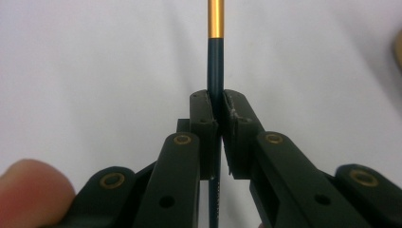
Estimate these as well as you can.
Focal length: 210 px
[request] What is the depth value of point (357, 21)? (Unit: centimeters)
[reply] 16cm
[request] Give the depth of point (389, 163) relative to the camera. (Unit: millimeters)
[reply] 140mm
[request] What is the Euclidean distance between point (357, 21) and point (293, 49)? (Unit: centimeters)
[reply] 6cm
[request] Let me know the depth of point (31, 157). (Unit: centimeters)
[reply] 15cm
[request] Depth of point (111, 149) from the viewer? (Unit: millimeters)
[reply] 152mm
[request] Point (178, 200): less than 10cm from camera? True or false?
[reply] true
